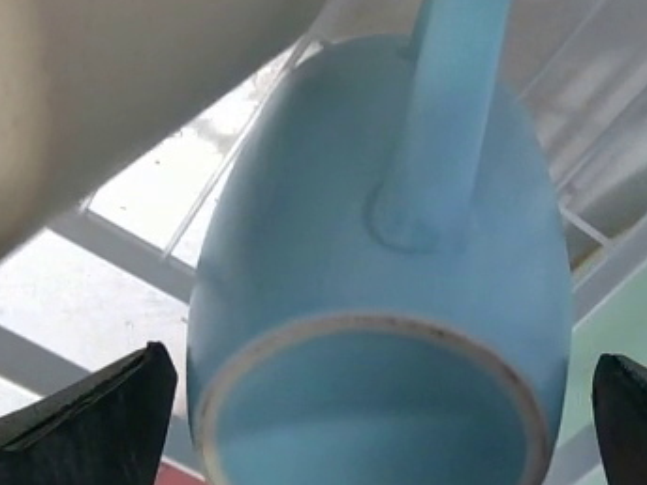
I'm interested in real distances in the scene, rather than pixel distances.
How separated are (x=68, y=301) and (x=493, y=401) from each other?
0.743 feet

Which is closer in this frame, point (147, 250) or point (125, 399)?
point (125, 399)

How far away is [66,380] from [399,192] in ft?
0.349

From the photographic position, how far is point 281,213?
0.123 meters

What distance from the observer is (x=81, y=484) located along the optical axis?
11.3cm

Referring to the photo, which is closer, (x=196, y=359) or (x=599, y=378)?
(x=196, y=359)

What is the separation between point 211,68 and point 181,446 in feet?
0.344

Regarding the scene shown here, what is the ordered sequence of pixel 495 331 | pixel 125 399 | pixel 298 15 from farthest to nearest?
1. pixel 298 15
2. pixel 125 399
3. pixel 495 331

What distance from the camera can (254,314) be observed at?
0.366 ft

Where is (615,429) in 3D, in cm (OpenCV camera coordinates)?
(5.3, 3.4, 12.7)

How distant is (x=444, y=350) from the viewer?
105mm

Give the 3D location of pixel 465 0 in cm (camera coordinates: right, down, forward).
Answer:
(2.5, -4.2, 12.9)

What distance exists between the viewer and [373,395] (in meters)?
0.111

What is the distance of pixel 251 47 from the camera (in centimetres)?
13.0

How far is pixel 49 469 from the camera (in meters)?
0.104

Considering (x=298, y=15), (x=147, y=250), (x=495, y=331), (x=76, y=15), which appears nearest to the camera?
(x=76, y=15)

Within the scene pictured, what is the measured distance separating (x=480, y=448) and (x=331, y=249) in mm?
39

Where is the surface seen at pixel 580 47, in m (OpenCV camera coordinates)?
(0.080, -0.061, 0.225)

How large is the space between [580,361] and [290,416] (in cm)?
19.9

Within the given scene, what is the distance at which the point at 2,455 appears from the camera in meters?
0.095

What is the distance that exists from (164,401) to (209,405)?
3.5 cm

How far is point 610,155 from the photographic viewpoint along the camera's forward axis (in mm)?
239

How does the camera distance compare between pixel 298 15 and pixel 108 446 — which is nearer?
pixel 108 446
